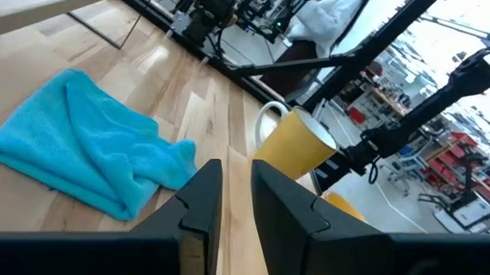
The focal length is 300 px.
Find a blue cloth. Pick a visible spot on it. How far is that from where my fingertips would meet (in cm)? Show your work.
Where the fingertips would meet: at (241, 174), depth ≈ 11.0 cm
Blue cloth: at (73, 139), depth ≈ 27.8 cm
Ahead = object depth − fingertip depth = 27.8 − 11.0 = 16.8 cm
Right of the fingertips ≈ -14.4 cm
Down from the fingertips ≈ -0.4 cm
Distance = √(ahead² + right² + down²) = √(16.8² + (-14.4)² + (-0.4)²) = 22.1 cm
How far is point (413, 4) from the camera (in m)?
0.646
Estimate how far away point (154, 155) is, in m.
0.321
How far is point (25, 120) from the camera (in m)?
0.261
